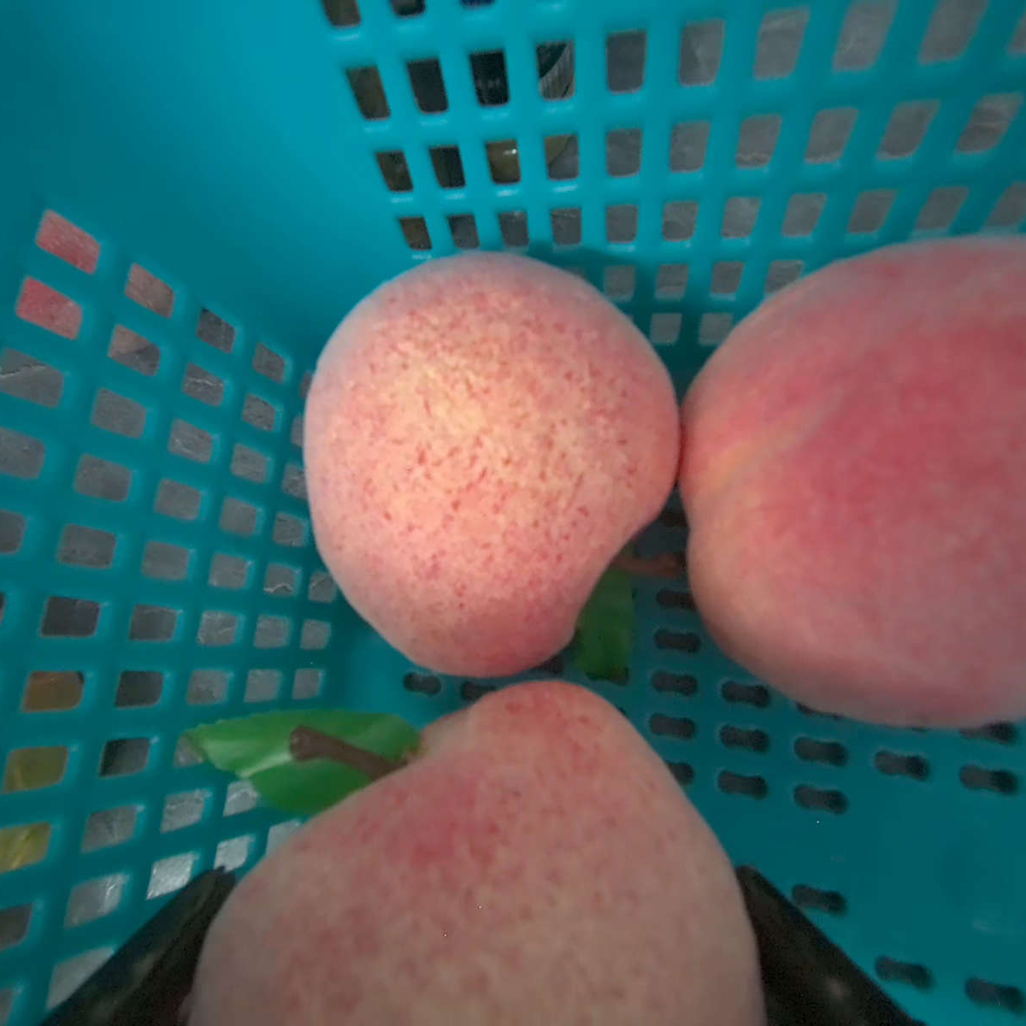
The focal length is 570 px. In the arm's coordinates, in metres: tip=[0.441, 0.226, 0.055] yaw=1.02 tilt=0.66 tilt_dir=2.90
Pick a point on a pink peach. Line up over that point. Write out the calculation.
Pink peach: pixel (475, 872)
Where the gripper would land: (481, 837)
Error right in the picture ≈ 0.007 m
Error up in the picture ≈ 0.006 m (measured parallel to the ground, though from here the point appears below the landing spot)
Picture right, in the arm's axes = (cos(yaw), sin(yaw)) = (cos(1.02), sin(1.02)) = (0.523, 0.852)
Picture up, in the arm's axes = (-sin(yaw), cos(yaw)) = (-0.852, 0.523)
Move = error right × picture right + error up × picture up = 0.007 × (0.523, 0.852) + 0.006 × (-0.852, 0.523) = (-0.001, 0.009) m
Target = tip + move = (0.441, 0.226) + (-0.001, 0.009) = (0.440, 0.235) m
Length of the move = √((-0.001)² + 0.009²) = 0.009 m
Already lined up (within 0.02 m)? 0.009 < 0.02, so yes
